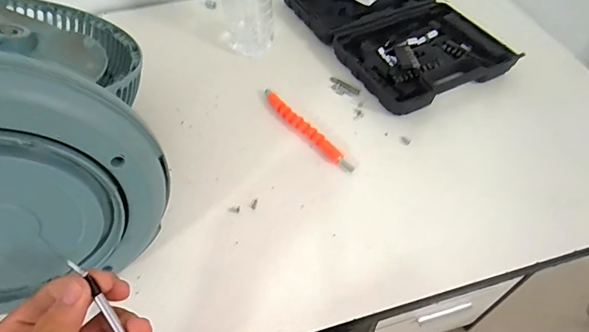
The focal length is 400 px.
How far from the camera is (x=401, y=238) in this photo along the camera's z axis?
420 millimetres

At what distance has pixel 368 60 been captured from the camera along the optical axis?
1.878ft

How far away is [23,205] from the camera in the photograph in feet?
0.94

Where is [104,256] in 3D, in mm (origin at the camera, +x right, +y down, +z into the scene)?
(-164, 78, 347)

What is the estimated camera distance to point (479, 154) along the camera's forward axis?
480 mm

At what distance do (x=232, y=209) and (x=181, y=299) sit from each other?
10.6 cm

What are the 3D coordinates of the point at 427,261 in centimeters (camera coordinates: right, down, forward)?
(13.4, 9.6, 40.4)

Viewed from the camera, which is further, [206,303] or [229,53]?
[229,53]

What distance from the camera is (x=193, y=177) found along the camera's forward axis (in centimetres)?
46.8

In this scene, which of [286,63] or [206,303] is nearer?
[206,303]

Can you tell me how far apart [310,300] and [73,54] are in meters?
0.35

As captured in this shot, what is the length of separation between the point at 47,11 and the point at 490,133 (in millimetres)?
579

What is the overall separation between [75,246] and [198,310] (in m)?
0.12

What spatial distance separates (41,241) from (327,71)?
40.6cm

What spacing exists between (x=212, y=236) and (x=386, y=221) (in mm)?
185

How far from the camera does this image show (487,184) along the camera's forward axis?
0.46m

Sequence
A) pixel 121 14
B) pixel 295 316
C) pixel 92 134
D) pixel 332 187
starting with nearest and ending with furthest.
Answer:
pixel 92 134 → pixel 295 316 → pixel 332 187 → pixel 121 14

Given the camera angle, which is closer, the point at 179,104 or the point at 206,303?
the point at 206,303

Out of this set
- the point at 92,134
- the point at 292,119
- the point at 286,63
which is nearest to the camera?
the point at 92,134

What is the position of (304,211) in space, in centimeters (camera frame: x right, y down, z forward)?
(1.1, 5.0, 44.0)

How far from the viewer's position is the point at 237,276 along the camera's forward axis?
399 mm

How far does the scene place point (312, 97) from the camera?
0.55m

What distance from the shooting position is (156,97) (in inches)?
21.29
